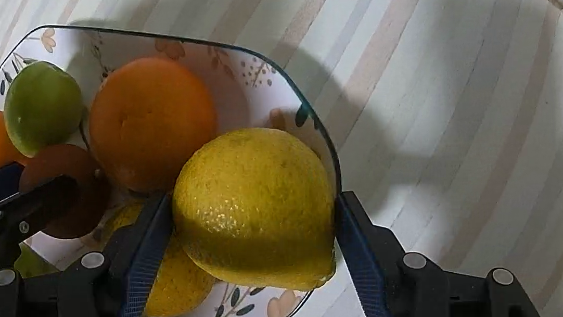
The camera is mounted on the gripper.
**Question:** From the camera's point of view, is the brown fruit at (x=62, y=159) or the yellow lemon at (x=253, y=196) farther away?
**Answer:** brown fruit

**Question:** Any idea how wide the yellow lemon at (x=253, y=196) is? Answer in mm. Digits only.
**Answer:** 55

**Question:** What is the distance between the camera and the patterned oval plate? Answer in mm. Digits only.
**Answer:** 157

